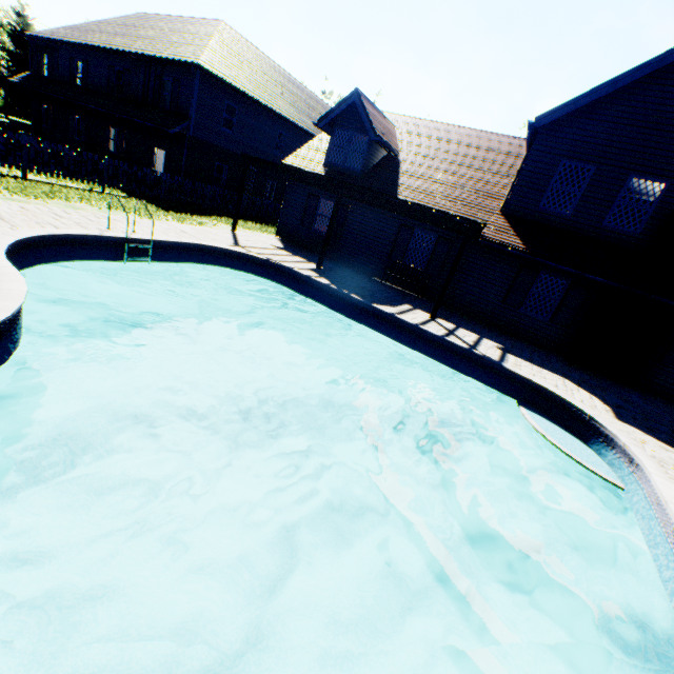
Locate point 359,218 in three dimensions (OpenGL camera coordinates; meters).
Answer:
(1.03, 5.39, -15.33)

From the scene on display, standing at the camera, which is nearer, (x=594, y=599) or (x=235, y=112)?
(x=594, y=599)

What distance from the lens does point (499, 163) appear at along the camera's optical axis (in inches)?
587

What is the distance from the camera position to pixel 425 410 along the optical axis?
9.17 meters

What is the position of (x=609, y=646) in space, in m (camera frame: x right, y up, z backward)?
(3.73, -4.23, -4.61)

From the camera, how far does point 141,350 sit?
893 centimetres

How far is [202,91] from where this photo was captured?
1919 centimetres

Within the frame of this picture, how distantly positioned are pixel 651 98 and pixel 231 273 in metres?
14.1

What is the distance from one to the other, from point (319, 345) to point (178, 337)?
4406 mm

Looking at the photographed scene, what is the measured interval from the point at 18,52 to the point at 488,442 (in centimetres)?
4950

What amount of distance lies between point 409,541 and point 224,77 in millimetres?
24695

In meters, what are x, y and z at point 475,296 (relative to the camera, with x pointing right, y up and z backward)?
(5.53, 1.62, -13.45)

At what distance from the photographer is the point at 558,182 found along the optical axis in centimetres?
1681

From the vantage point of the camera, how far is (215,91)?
19766 mm

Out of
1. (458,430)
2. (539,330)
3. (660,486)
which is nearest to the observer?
(660,486)

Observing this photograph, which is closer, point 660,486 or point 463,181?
point 660,486

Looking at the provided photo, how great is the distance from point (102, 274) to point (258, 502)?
7.27 meters

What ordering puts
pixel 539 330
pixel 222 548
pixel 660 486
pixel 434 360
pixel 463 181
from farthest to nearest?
1. pixel 463 181
2. pixel 539 330
3. pixel 434 360
4. pixel 660 486
5. pixel 222 548

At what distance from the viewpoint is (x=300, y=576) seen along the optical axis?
491 centimetres

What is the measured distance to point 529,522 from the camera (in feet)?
20.1

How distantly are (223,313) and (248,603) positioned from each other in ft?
31.5

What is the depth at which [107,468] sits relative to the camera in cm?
554

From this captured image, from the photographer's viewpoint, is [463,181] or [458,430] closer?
[458,430]
